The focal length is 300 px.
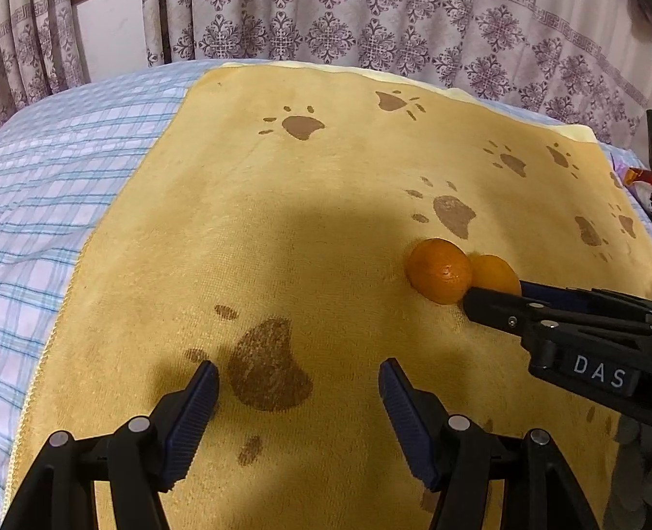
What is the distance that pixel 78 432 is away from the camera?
8.8 cm

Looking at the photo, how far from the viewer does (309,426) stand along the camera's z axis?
0.114 metres

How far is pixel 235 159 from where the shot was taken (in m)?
0.215

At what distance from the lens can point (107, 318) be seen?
124 millimetres

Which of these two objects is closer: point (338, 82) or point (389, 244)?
point (389, 244)

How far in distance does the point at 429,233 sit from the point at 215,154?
0.173m

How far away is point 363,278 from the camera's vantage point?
16.2 cm

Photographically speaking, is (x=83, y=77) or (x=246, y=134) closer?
(x=246, y=134)

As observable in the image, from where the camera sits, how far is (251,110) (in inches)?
10.44

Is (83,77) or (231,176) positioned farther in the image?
(83,77)

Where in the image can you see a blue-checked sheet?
[11,239]

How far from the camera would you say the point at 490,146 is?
29.1 centimetres

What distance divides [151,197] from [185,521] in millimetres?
199

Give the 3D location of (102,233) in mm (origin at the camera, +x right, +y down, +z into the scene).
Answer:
(-151, -25, 161)

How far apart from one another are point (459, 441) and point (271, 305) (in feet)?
0.345

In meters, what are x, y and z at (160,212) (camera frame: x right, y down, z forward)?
(-0.108, -0.036, 0.173)

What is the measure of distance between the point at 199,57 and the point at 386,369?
0.712m

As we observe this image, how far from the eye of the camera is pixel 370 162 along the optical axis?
0.233 metres
